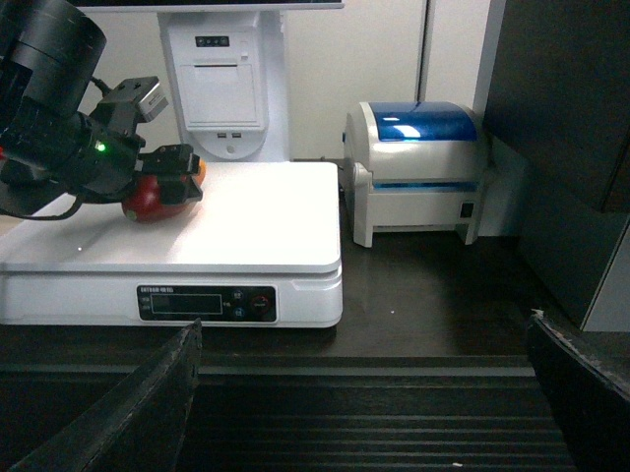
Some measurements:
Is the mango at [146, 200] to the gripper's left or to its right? left
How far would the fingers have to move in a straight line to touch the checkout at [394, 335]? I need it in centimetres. approx. 32.4 centimeters
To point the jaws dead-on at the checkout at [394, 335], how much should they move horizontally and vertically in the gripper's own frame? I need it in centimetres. right: 6.4 centimeters, down: 21.7 centimeters
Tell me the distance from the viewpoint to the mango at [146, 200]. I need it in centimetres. approx. 39.0 centimeters
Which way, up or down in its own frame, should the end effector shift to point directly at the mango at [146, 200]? down
